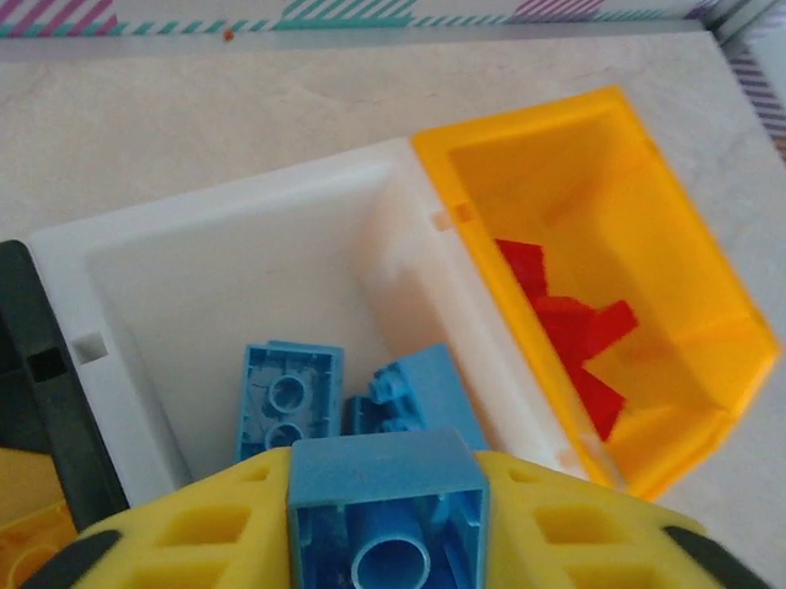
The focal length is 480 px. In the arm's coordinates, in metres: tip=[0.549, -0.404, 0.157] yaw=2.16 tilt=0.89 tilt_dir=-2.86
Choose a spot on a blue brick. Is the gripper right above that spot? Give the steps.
Blue brick: at (388, 522)
Where the gripper would land: (390, 478)
Gap right in the picture ~ -0.005 m
Gap up in the picture ~ -0.007 m
Picture right, in the arm's axes = (cos(yaw), sin(yaw)) = (cos(2.16), sin(2.16)) = (-0.556, 0.831)
Picture up, in the arm's axes = (-sin(yaw), cos(yaw)) = (-0.831, -0.556)
Move = gap right * picture right + gap up * picture up = -0.005 * (-0.556, 0.831) + (-0.007) * (-0.831, -0.556) = (0.009, 0.000) m
New position = tip + move = (0.549, -0.404) + (0.009, 0.000) = (0.558, -0.404) m
Length of the move = sqrt(0.009**2 + 0.000**2) = 0.009 m
Lined up (within 0.02 m)? 0.009 < 0.02, so yes
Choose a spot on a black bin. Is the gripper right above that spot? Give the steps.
Black bin: at (35, 393)
Where the gripper would land: (390, 478)
Gap right in the picture ~ -0.074 m
Gap up in the picture ~ 0.019 m
Picture right, in the arm's axes = (cos(yaw), sin(yaw)) = (cos(2.16), sin(2.16)) = (-0.556, 0.831)
Picture up, in the arm's axes = (-sin(yaw), cos(yaw)) = (-0.831, -0.556)
Move = gap right * picture right + gap up * picture up = -0.074 * (-0.556, 0.831) + 0.019 * (-0.831, -0.556) = (0.025, -0.072) m
New position = tip + move = (0.549, -0.404) + (0.025, -0.072) = (0.574, -0.476) m
Length of the move = sqrt(0.025**2 + (-0.072)**2) = 0.076 m
Lined up (within 0.02 m)? 0.076 >= 0.02, so no
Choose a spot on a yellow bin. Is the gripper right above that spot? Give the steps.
Yellow bin: at (542, 141)
Where the gripper would land: (390, 478)
Gap right in the picture ~ 0.091 m
Gap up in the picture ~ 0.142 m
Picture right, in the arm's axes = (cos(yaw), sin(yaw)) = (cos(2.16), sin(2.16)) = (-0.556, 0.831)
Picture up, in the arm's axes = (-sin(yaw), cos(yaw)) = (-0.831, -0.556)
Move = gap right * picture right + gap up * picture up = 0.091 * (-0.556, 0.831) + 0.142 * (-0.831, -0.556) = (-0.169, -0.003) m
New position = tip + move = (0.549, -0.404) + (-0.169, -0.003) = (0.380, -0.407) m
Length of the move = sqrt((-0.169)**2 + (-0.003)**2) = 0.169 m
Lined up (within 0.02 m)? 0.169 >= 0.02, so no
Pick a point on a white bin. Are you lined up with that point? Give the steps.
White bin: at (220, 264)
Where the gripper would land: (390, 478)
Gap right in the picture ~ -0.036 m
Gap up in the picture ~ 0.074 m
Picture right, in the arm's axes = (cos(yaw), sin(yaw)) = (cos(2.16), sin(2.16)) = (-0.556, 0.831)
Picture up, in the arm's axes = (-sin(yaw), cos(yaw)) = (-0.831, -0.556)
Move = gap right * picture right + gap up * picture up = -0.036 * (-0.556, 0.831) + 0.074 * (-0.831, -0.556) = (-0.041, -0.071) m
New position = tip + move = (0.549, -0.404) + (-0.041, -0.071) = (0.508, -0.475) m
Length of the move = sqrt((-0.041)**2 + (-0.071)**2) = 0.082 m
Lined up (within 0.02 m)? 0.082 >= 0.02, so no
